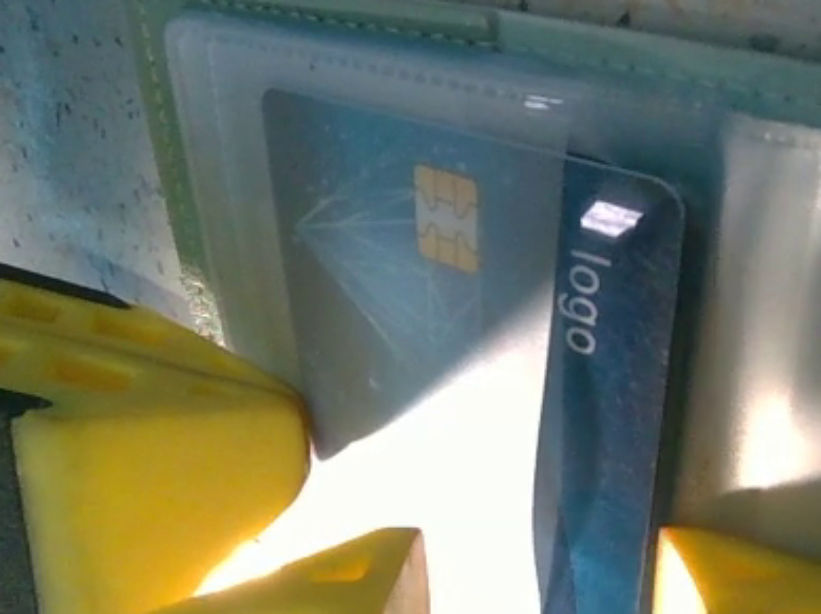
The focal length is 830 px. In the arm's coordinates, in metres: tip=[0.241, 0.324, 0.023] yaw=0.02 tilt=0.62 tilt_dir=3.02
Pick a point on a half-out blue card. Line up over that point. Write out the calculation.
Half-out blue card: at (602, 444)
Going straight down, the gripper lands at: (575, 536)
Error right in the picture ≈ 0.003 m
Error up in the picture ≈ 0.015 m
Picture right, in the arm's axes = (cos(yaw), sin(yaw)) = (cos(0.02), sin(0.02)) = (1.000, 0.020)
Picture up, in the arm's axes = (-sin(yaw), cos(yaw)) = (-0.020, 1.000)
Move = error right * picture right + error up * picture up = 0.003 * (1.000, 0.020) + 0.015 * (-0.020, 1.000) = (0.003, 0.015) m
New position = tip + move = (0.241, 0.324) + (0.003, 0.015) = (0.244, 0.339) m
Distance to move = sqrt(0.003^2 + 0.015^2) = 0.015 m
Lined up to begin with (within 0.02 m)? 0.015 < 0.02, so yes
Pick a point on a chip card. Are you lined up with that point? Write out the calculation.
Chip card: at (402, 275)
Going straight down, the gripper lands at: (575, 536)
Error right in the picture ≈ -0.024 m
Error up in the picture ≈ 0.028 m
Picture right, in the arm's axes = (cos(yaw), sin(yaw)) = (cos(0.02), sin(0.02)) = (1.000, 0.020)
Picture up, in the arm's axes = (-sin(yaw), cos(yaw)) = (-0.020, 1.000)
Move = error right * picture right + error up * picture up = -0.024 * (1.000, 0.020) + 0.028 * (-0.020, 1.000) = (-0.025, 0.028) m
New position = tip + move = (0.241, 0.324) + (-0.025, 0.028) = (0.216, 0.352) m
Distance to move = sqrt((-0.025)^2 + 0.028^2) = 0.038 m
Lined up (within 0.02 m)? 0.038 >= 0.02, so no
